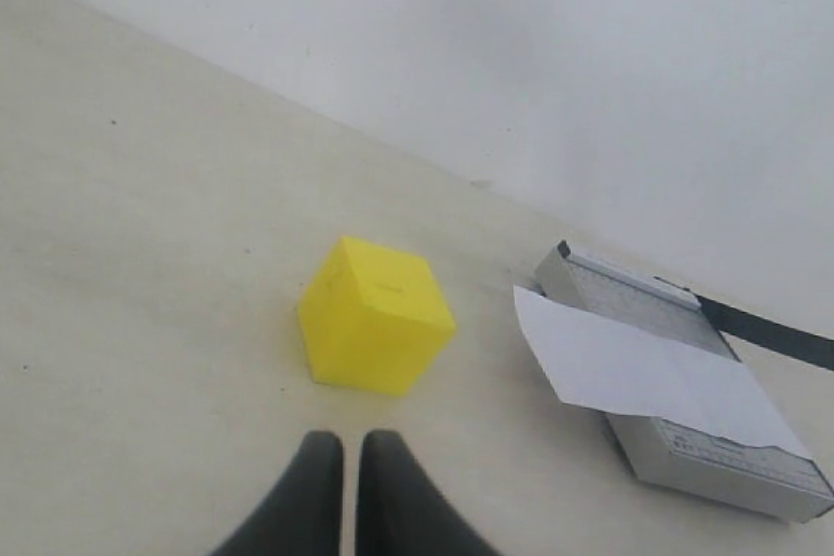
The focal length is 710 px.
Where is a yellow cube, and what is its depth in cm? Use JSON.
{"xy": [374, 316], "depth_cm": 36.6}
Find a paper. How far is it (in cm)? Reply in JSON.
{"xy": [609, 365], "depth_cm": 50.5}
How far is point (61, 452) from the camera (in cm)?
29.1
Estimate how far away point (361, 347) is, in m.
0.380
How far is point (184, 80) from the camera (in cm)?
58.1
